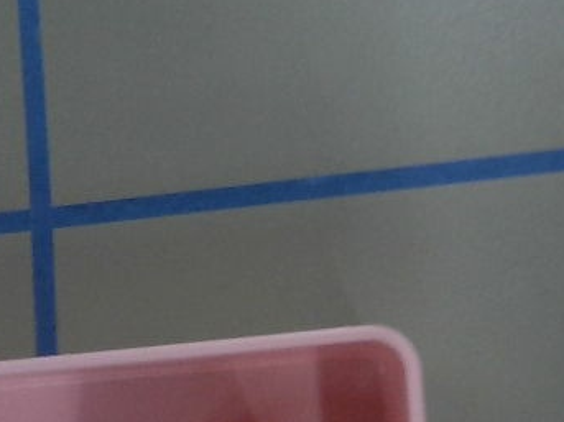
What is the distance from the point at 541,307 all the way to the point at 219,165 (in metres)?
0.155

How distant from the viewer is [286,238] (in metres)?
0.337

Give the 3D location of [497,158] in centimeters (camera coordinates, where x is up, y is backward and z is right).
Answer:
(2.3, -33.1, 9.5)

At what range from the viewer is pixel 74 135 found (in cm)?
35.6

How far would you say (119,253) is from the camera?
13.58 inches

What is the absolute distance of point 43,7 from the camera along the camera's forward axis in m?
0.367

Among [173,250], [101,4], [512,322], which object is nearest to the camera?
[512,322]

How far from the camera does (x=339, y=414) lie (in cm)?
31.9

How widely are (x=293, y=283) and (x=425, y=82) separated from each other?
4.21 inches

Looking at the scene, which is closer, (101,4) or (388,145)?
(388,145)

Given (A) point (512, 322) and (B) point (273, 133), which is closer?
(A) point (512, 322)

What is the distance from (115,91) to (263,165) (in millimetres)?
78

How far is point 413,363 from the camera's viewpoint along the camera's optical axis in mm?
223

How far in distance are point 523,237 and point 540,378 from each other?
0.200ft

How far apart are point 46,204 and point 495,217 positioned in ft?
0.662

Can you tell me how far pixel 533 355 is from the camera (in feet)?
1.037

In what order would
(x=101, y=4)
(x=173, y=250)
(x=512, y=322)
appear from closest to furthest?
(x=512, y=322) < (x=173, y=250) < (x=101, y=4)

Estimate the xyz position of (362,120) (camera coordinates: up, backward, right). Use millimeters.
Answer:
(40, -341, 36)

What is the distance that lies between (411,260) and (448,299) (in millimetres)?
23

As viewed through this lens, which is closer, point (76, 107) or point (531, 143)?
point (531, 143)

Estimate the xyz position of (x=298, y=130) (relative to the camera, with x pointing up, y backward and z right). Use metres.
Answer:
(0.036, -0.344, 0.008)

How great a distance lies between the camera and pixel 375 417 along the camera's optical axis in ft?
1.038

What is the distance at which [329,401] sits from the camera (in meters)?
0.320
